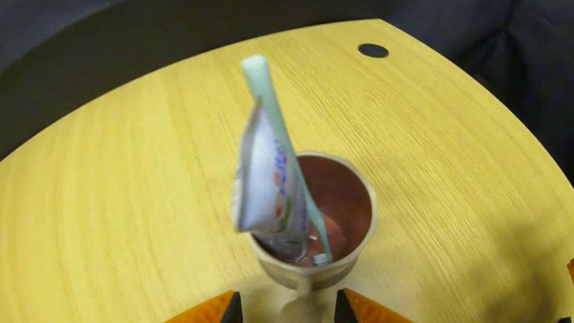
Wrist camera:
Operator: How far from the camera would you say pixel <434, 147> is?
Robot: I'd say 26.3 cm.
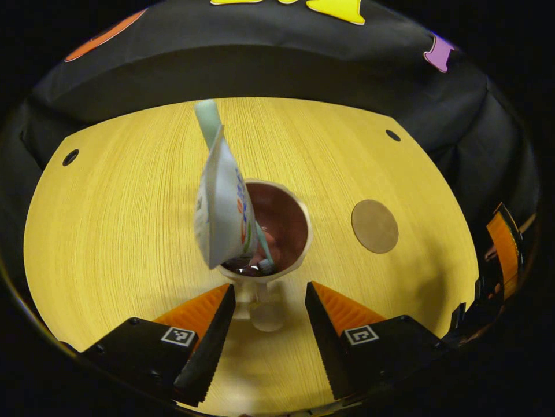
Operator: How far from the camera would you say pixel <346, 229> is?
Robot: I'd say 27.8 cm.
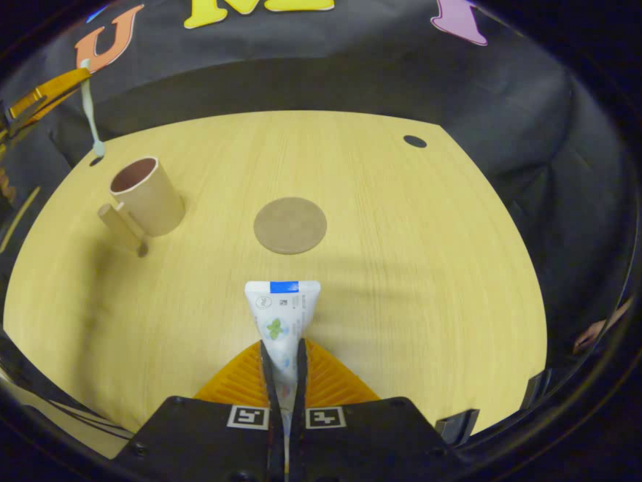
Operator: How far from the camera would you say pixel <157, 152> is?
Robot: I'd say 41.5 cm.
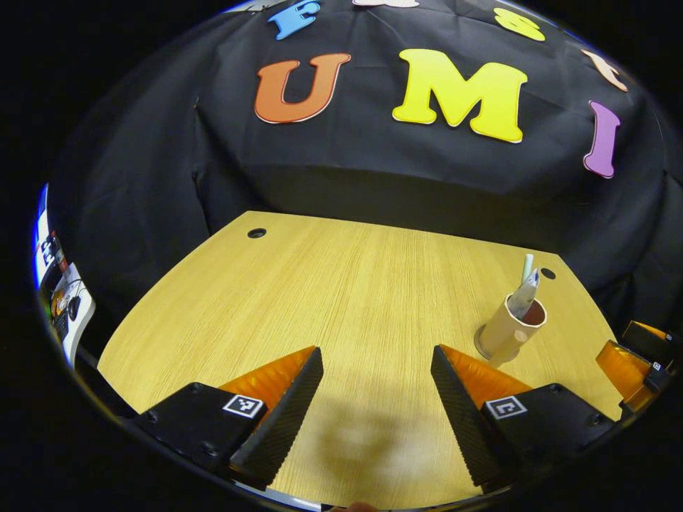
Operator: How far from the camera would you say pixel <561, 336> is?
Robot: I'd say 24.6 cm.
